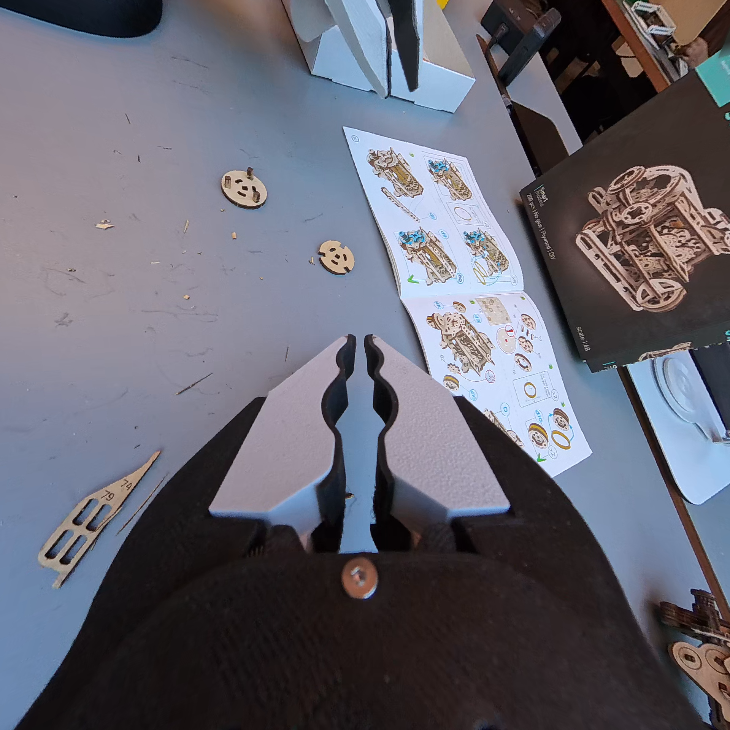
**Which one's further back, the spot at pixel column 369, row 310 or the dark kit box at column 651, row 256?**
the dark kit box at column 651, row 256

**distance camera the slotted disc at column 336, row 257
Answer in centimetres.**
20.4 centimetres

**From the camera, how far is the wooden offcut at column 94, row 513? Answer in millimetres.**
114 millimetres

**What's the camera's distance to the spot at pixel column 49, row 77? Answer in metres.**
0.160 metres

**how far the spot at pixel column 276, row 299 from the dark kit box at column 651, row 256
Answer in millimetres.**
289 millimetres

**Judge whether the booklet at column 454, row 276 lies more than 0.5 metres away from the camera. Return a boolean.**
false

